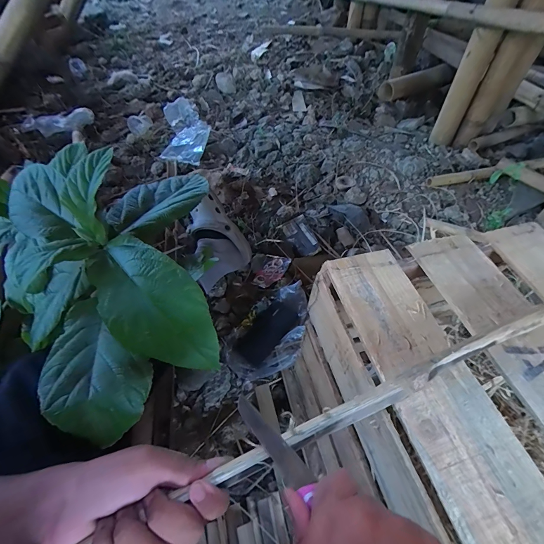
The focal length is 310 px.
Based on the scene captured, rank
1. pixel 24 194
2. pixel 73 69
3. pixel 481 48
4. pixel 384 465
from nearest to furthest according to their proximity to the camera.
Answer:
1. pixel 384 465
2. pixel 24 194
3. pixel 481 48
4. pixel 73 69

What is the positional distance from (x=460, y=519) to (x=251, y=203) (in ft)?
2.92

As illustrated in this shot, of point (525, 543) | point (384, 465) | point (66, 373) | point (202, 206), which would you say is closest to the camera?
point (525, 543)

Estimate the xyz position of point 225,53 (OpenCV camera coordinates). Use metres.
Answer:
(-0.243, -1.144, 1.596)

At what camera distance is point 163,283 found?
392mm

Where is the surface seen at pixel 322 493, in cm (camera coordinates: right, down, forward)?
(3.4, 14.8, 20.4)

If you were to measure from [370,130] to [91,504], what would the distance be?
1.35 m

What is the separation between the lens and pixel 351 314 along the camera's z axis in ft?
1.16

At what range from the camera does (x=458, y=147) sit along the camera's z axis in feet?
3.76

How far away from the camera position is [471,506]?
24.5 centimetres

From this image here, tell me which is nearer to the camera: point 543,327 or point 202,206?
point 543,327

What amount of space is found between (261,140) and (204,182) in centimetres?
67.7

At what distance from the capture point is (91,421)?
0.40 metres

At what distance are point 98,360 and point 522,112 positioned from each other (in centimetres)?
149.0

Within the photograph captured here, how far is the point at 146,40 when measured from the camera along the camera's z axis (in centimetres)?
164.0

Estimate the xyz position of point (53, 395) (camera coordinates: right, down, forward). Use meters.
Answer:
(-0.273, 0.155, 0.383)

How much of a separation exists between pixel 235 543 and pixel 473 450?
18.05 inches

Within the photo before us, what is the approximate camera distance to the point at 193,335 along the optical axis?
0.40 metres

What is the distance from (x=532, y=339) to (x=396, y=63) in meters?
1.47

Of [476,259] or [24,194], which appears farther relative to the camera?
[24,194]

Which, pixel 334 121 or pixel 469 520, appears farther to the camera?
pixel 334 121

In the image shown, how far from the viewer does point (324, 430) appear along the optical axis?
0.26 meters

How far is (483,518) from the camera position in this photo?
0.24 meters
